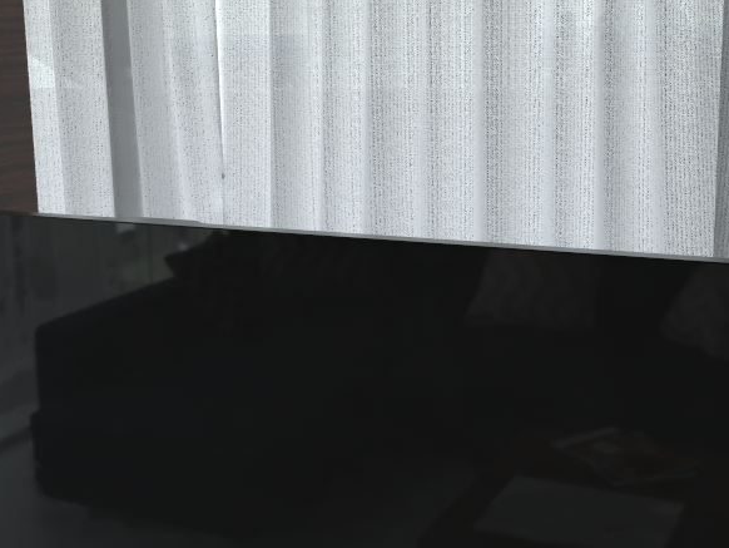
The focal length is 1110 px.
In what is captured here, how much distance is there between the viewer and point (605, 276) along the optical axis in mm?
828

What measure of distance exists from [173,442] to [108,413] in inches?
3.1

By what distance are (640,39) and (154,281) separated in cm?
140

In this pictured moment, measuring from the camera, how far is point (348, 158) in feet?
8.03

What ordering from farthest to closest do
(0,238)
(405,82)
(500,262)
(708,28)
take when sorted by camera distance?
(405,82)
(708,28)
(0,238)
(500,262)

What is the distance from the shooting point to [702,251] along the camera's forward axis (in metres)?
2.13

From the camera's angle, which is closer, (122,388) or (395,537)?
(395,537)

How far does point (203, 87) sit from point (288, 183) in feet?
1.06

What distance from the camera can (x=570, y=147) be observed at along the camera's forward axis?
220 centimetres

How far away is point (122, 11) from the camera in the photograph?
261cm

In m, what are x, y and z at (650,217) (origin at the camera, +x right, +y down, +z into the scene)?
(0.56, -0.11, 2.19)

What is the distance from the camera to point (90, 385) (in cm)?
107

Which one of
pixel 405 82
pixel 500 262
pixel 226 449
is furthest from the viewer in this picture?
pixel 405 82

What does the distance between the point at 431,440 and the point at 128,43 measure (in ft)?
6.40

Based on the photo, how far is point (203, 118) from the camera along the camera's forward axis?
8.41ft

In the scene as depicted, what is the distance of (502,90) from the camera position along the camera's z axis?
221cm

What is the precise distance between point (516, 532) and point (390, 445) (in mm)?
123

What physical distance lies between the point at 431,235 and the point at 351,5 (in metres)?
0.52

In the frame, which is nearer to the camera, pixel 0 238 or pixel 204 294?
pixel 204 294

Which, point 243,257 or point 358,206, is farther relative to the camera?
point 358,206

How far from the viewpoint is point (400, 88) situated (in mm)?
2335

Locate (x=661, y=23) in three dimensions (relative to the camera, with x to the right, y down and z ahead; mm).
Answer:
(549, -463, 2058)

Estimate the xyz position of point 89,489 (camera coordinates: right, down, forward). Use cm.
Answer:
(-27, 21, 110)
